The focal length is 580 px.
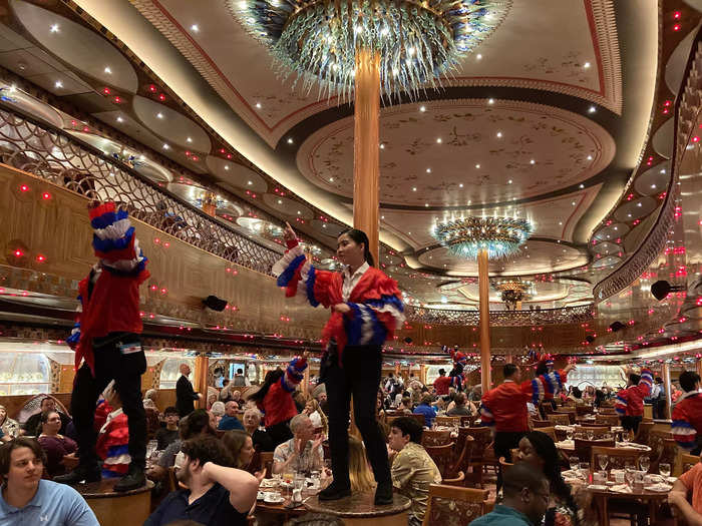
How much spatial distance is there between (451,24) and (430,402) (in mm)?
9794

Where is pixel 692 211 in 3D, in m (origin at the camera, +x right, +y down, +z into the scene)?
(3.47, -0.52, 5.90)

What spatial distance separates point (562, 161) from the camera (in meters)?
12.0

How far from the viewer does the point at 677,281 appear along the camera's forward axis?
372 inches

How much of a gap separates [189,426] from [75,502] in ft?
6.61

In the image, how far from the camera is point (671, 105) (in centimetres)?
855

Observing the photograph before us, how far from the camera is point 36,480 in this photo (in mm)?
2701

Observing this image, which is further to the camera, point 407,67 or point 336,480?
point 407,67

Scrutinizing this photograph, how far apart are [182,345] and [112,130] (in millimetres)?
5516

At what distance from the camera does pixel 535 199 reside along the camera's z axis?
1462 cm

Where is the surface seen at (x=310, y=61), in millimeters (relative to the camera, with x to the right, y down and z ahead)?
(-482, -2390, 6883)

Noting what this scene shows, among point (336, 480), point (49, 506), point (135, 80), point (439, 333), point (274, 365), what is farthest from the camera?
point (439, 333)

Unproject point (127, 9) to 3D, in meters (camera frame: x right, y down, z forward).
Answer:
(-2.99, -3.39, 7.77)

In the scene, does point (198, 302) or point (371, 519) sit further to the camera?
point (198, 302)

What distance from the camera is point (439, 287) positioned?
87.5 feet

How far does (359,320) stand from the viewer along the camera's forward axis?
3061 millimetres

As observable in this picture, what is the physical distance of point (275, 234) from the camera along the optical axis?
60.4 ft

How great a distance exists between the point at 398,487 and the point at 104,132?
9414mm

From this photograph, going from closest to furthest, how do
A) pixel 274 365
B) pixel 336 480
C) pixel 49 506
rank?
pixel 49 506
pixel 336 480
pixel 274 365

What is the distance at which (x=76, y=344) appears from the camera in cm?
376

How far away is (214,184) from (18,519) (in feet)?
38.6

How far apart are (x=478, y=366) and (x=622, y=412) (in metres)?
21.2

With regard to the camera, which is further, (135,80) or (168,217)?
(168,217)
